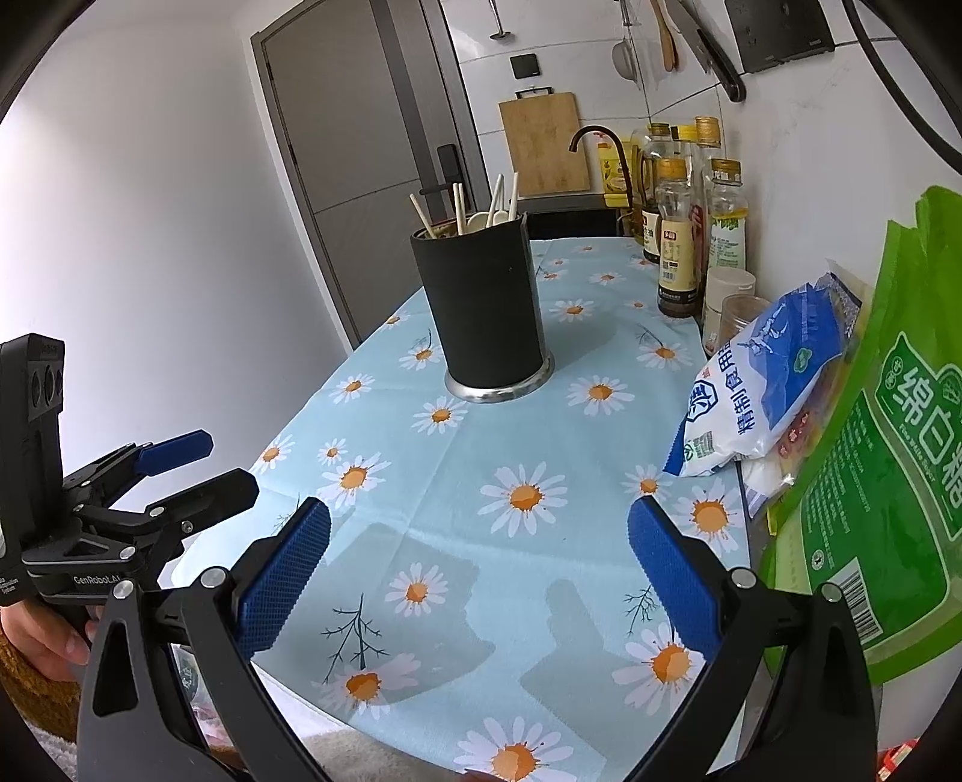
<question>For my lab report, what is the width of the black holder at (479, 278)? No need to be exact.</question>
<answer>Approx. 99 mm</answer>
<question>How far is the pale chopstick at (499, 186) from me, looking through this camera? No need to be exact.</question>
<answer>Approx. 316 mm</answer>
